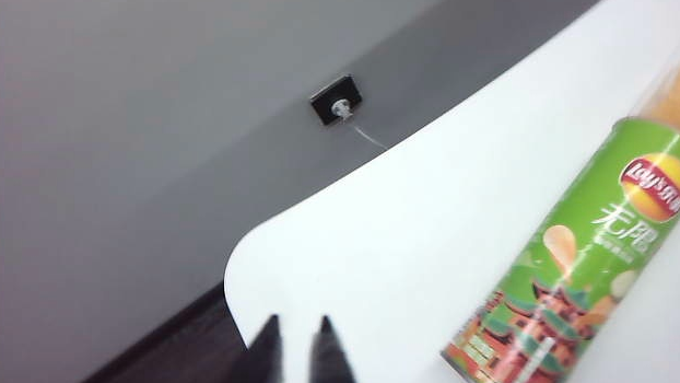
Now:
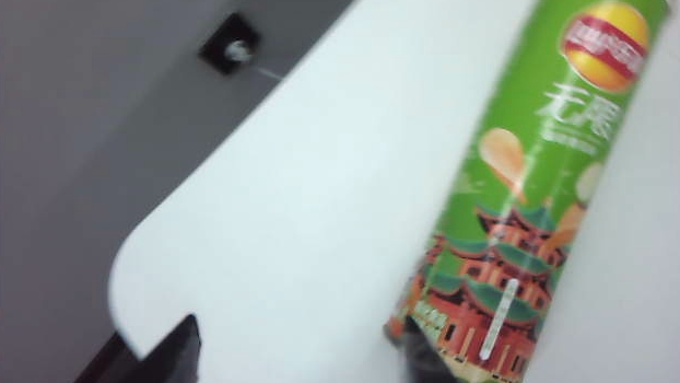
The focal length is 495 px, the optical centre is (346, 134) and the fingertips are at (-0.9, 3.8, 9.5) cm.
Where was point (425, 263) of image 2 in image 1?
[484, 310]
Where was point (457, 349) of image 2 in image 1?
[497, 377]
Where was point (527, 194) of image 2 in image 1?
[573, 278]
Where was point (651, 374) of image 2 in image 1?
out of view
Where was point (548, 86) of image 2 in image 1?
[605, 205]
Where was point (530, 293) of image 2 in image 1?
[561, 353]
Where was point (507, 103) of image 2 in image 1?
[571, 208]
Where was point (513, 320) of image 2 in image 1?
[544, 368]
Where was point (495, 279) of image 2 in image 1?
[536, 333]
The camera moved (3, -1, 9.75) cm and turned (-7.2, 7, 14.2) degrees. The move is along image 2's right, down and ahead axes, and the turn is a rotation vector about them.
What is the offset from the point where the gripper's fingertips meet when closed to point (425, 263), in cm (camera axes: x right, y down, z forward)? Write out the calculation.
In image 1: (484, 310)
Lens distortion: small
Without the rotation = (484, 310) rotated by (7.2, -7, -14.2) degrees = (447, 210)
Shift in y = 210 − 263 = -53 px
Pixels from centre = 210 − 134 = 76 px
Depth = (focal length × move down − pixels from centre × move ahead) / shift = (495 × (-1) − 76 × 9.75) / (-53) = (-495 − 741) / (-53) = -1236 / (-53) = 23.3 cm
Right of the camera = (x − centre x) × depth / focal length = (425 − 346) × 23.3 / 495 = 3.7 cm
Down from the camera = (y − centre y) × depth / focal length = (263 − 134) × 23.3 / 495 = 6.1 cm
From the fingertips = (right, down, depth) − fingertips = (3.7, 6.1, 23.3) − (-0.9, 3.8, 9.5) = (4.6, 2.3, 13.8) cm
Between the fingers? no
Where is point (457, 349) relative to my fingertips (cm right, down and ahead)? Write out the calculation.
In image 1: (497, 377)
Lens distortion: small
Without the rotation = (497, 377) rotated by (7.2, -7, -14.2) degrees = (471, 265)
Shift in y = 265 − 349 = -84 px
Pixels from centre = 265 − 134 = 131 px
Depth = (focal length × move down − pixels from centre × move ahead) / shift = (495 × (-1) − 131 × 9.75) / (-84) = (-495 − 1277.25) / (-84) = -1772.25 / (-84) = 21.1 cm
Right of the camera = (x − centre x) × depth / focal length = (457 − 346) × 21.1 / 495 = 4.7 cm
Down from the camera = (y − centre y) × depth / focal length = (349 − 134) × 21.1 / 495 = 9.2 cm
From the fingertips = (right, down, depth) − fingertips = (4.7, 9.2, 21.1) − (-0.9, 3.8, 9.5) = (5.6, 5.4, 11.6) cm
Between the fingers? no
